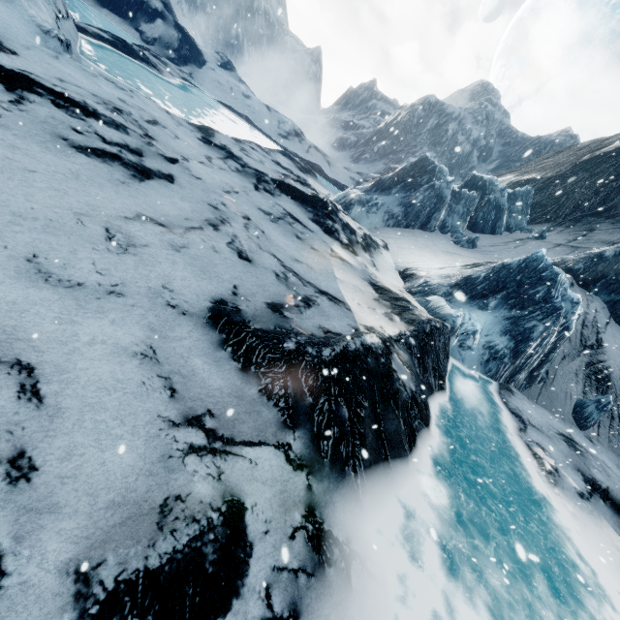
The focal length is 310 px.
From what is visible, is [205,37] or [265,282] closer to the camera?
[265,282]

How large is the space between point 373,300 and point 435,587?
26.8 feet

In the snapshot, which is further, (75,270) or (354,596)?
(75,270)

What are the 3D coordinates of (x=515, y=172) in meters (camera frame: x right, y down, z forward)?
(24.05, -16.02, 36.22)

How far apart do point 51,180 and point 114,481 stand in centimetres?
629

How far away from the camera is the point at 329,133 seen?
73.8 meters

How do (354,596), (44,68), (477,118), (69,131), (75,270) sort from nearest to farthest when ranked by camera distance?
(354,596) < (75,270) < (69,131) < (44,68) < (477,118)

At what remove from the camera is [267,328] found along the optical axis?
6.25 meters

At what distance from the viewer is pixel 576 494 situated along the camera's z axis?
1016 centimetres

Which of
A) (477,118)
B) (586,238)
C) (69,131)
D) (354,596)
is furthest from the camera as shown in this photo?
(477,118)

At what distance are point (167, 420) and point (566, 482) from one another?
12.9m

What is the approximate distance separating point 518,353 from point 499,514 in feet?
32.9

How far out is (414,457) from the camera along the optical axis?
6836mm

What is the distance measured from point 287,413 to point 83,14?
250 ft

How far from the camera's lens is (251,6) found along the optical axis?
75.9 meters

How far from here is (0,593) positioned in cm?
225

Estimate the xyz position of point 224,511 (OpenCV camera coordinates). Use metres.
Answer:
(-0.97, 2.28, 3.50)

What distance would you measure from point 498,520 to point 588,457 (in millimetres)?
8442

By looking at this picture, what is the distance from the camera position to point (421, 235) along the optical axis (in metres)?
25.3

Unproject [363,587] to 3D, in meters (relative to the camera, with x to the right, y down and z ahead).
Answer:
(0.72, 3.73, 4.16)

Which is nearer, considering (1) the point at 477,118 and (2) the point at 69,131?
(2) the point at 69,131

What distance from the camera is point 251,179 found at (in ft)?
47.9

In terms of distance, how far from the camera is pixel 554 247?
27.9 meters
